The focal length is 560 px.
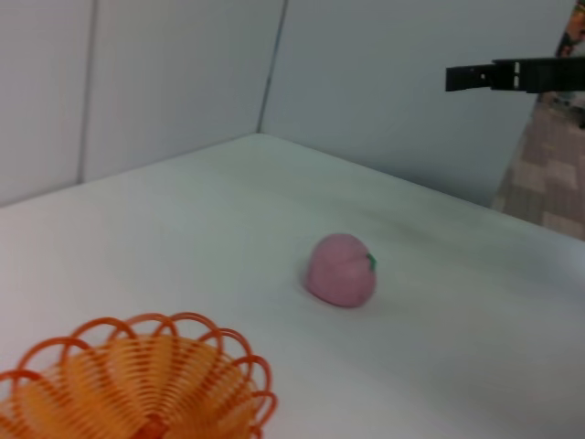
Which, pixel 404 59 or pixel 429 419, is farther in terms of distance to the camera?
pixel 404 59

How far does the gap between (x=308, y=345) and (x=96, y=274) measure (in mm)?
170

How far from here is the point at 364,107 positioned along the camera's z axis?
32.60 inches

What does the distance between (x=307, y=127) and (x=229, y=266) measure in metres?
0.438

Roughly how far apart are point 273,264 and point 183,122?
0.917 ft

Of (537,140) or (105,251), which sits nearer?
(105,251)

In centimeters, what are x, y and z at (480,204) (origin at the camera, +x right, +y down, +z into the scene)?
(28.0, -2.6, 80.8)

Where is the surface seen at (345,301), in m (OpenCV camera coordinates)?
(0.048, 0.064, 0.452)

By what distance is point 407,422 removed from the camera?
0.353m

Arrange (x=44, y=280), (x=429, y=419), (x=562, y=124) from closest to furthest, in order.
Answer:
(x=429, y=419), (x=44, y=280), (x=562, y=124)

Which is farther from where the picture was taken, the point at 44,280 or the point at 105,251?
the point at 105,251

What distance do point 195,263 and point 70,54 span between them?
8.67 inches

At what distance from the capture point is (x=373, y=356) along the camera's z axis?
0.409 metres

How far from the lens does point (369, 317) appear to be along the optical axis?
0.455 metres

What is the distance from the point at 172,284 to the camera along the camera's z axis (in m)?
0.437

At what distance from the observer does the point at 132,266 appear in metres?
0.451

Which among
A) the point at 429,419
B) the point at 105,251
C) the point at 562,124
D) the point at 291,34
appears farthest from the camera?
the point at 562,124

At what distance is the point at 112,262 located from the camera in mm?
449

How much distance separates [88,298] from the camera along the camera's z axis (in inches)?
15.75

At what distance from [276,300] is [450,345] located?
14.2 centimetres

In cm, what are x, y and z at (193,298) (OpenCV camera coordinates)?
(-7.1, 5.8, 42.6)

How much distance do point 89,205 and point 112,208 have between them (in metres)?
0.022

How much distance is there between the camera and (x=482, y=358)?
1.434 ft
